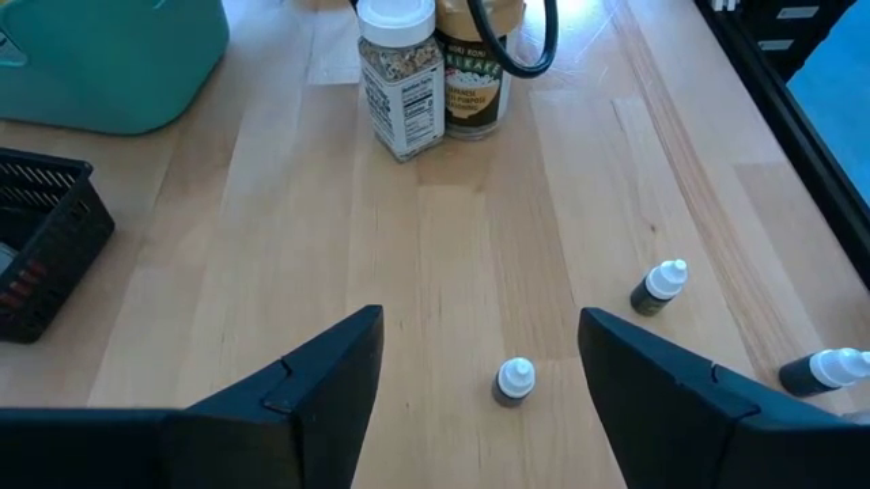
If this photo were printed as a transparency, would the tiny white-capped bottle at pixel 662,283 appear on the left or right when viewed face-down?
left
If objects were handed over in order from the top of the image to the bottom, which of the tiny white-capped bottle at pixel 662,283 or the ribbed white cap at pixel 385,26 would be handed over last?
the tiny white-capped bottle
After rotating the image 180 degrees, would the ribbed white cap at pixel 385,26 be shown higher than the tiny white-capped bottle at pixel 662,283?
no
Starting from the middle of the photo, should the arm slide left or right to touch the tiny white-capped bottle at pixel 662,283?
right
